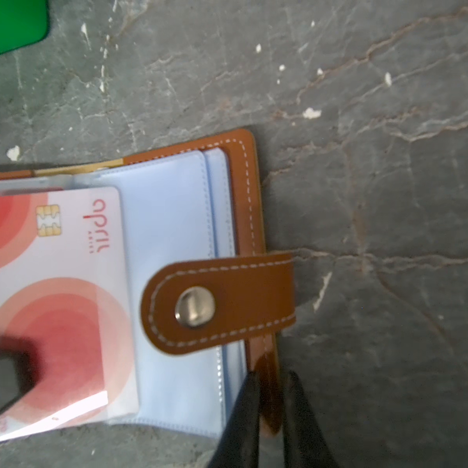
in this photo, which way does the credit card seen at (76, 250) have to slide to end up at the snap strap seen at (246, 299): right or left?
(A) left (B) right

B

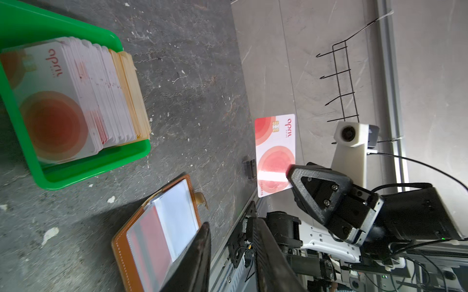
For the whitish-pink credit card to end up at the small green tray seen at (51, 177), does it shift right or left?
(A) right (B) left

B

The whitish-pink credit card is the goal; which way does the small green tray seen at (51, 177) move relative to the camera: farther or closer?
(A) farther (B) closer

A

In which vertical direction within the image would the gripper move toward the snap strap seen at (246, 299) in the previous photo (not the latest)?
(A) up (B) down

A

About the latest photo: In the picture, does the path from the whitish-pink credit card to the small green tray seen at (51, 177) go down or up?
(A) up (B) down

B

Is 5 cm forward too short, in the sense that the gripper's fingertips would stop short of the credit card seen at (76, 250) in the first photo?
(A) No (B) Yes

A

